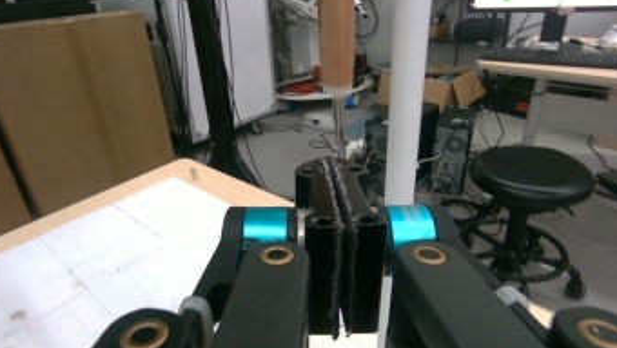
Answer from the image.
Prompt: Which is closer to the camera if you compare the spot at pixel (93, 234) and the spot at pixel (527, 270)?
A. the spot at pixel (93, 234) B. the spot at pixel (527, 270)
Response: A

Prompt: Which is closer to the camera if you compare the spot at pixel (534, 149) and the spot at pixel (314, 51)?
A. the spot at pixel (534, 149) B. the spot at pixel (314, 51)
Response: A

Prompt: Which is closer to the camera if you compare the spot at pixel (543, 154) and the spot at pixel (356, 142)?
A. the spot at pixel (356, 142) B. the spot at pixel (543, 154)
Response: B

